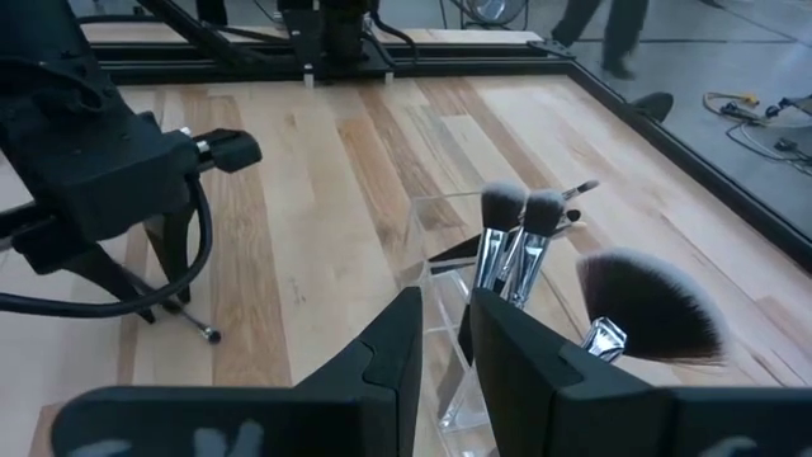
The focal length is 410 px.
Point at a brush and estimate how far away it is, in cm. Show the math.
Pixel: (655, 316)
Opposite edges: (649, 359), (652, 256)
Apparent size = √((652 − 649)² + (359 − 256)²) = 103 px
True size ≈ 4.4 cm
Depth = focal length × true size / apparent size = 410 × 4.4 / 103 = 17.5 cm
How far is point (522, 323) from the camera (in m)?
0.082
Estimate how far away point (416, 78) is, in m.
0.569
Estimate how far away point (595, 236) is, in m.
0.387
